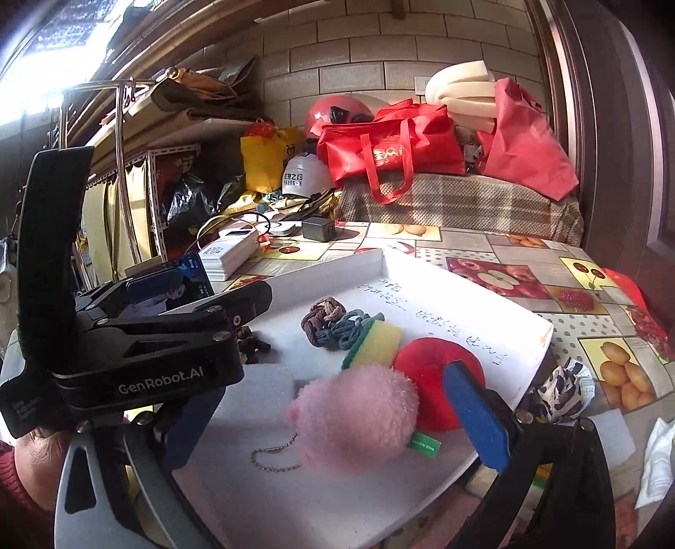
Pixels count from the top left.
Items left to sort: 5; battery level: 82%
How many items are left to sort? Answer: 5 items
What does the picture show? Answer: A black gripper reaches over a white box lid holding soft items and a sponge, on a table with a fruit-patterned cover, with bags piled behind.
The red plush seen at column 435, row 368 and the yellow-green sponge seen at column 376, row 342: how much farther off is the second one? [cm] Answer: 3.4 cm
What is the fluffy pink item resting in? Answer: It is resting in the shallow white box lid.
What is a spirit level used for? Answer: It is used to check whether a surface is perfectly horizontal or vertical.
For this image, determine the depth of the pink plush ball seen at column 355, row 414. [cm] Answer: 11.3 cm
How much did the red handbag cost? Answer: Can't tell from the photo.
